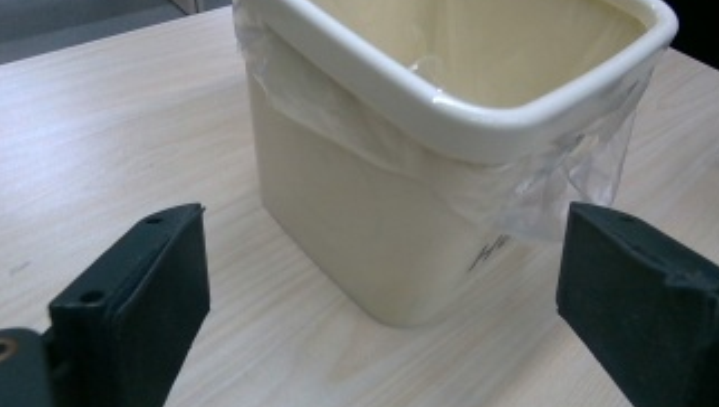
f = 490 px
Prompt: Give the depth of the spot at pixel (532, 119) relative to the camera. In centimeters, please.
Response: 15.2 centimeters

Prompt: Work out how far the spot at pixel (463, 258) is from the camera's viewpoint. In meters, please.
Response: 0.220 meters

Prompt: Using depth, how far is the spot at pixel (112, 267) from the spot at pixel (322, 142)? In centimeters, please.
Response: 14.5 centimeters

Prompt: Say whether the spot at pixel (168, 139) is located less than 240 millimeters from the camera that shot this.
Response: No

